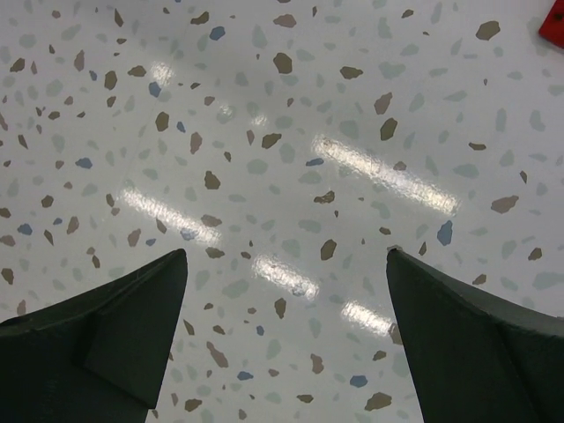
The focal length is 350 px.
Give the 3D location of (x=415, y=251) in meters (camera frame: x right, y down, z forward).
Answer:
(0.111, 0.030, 0.305)

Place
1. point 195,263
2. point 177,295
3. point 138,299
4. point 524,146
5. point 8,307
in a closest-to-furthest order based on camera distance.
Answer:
point 138,299
point 177,295
point 524,146
point 195,263
point 8,307

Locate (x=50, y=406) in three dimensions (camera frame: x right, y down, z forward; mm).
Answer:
(-47, 37, 68)

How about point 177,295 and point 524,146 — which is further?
point 524,146

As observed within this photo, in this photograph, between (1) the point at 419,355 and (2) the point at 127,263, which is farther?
(2) the point at 127,263

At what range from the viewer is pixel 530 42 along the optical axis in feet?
0.919

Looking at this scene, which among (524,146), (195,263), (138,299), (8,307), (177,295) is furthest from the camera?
(8,307)

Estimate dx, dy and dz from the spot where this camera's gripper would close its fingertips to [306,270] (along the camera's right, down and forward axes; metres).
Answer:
(0.017, 0.032, 0.173)

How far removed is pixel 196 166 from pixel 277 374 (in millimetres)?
215

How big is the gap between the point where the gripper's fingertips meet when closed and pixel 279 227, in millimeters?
175

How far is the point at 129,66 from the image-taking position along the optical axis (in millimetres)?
341

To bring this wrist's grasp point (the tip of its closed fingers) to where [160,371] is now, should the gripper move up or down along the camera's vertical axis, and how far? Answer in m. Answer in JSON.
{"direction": "down", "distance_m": 0.036}

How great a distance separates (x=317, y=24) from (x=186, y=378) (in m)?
0.363

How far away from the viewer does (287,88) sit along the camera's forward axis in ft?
1.038

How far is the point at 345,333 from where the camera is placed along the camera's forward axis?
31.9cm

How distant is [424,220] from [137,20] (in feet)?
1.094

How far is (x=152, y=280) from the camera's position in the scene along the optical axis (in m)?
0.113

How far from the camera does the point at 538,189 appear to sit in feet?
0.936

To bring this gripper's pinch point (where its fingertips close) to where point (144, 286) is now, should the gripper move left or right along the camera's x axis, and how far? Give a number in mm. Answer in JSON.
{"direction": "left", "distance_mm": 43}

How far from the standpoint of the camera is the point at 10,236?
37.6cm

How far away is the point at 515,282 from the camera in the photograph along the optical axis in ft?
0.958

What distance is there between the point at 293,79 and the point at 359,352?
0.257 metres

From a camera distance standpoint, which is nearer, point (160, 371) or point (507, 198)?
point (160, 371)

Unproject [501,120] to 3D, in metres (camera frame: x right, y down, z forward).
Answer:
(0.178, -0.081, 0.287)

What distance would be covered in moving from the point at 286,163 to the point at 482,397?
26.3 cm

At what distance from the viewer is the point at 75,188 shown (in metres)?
0.359

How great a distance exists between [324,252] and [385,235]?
56mm
